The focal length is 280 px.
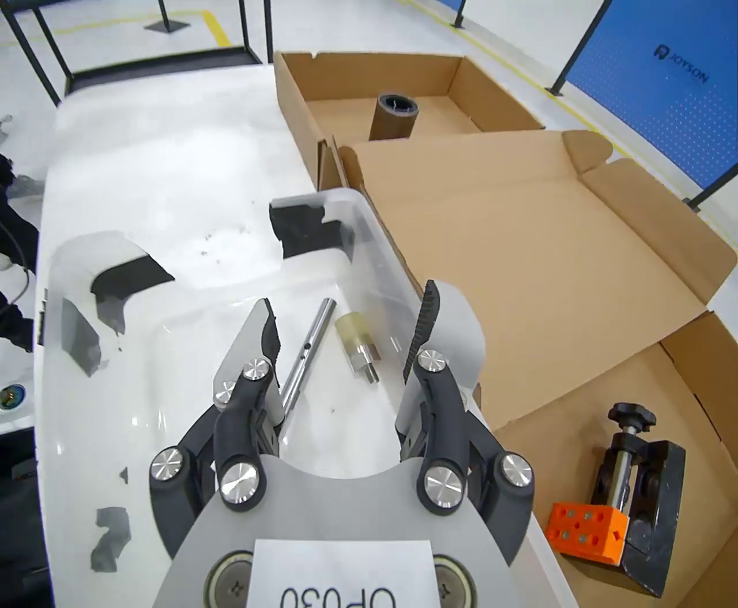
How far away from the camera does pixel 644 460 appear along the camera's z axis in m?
0.18

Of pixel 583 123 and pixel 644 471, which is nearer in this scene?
pixel 644 471

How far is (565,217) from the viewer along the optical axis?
0.944 ft

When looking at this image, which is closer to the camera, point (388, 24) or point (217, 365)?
point (217, 365)

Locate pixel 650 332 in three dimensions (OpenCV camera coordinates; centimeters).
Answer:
(25.9, 2.9, 22.1)

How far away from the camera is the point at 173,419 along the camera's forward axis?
20.7cm

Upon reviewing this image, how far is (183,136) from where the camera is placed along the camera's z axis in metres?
0.35

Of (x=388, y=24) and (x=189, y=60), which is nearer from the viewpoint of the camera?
(x=189, y=60)

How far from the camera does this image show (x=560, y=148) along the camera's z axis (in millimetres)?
340

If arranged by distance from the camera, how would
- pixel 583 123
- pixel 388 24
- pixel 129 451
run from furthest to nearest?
pixel 388 24
pixel 583 123
pixel 129 451

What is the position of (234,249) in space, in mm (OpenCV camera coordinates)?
(-123, -50, 282)

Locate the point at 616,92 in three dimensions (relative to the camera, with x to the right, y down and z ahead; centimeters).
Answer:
(194.7, -153.6, 180.1)

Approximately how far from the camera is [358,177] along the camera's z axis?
23.9cm

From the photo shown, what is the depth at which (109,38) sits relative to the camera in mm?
1759

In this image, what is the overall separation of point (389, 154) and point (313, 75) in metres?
0.24

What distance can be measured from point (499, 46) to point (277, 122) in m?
3.29

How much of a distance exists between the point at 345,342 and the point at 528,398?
14.0cm

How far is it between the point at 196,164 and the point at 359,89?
28.3 cm

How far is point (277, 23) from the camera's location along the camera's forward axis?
2108mm

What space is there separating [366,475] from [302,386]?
0.270 feet

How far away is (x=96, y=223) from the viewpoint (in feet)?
0.92

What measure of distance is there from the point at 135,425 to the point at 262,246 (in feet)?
0.60

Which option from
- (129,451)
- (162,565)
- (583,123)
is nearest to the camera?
(162,565)
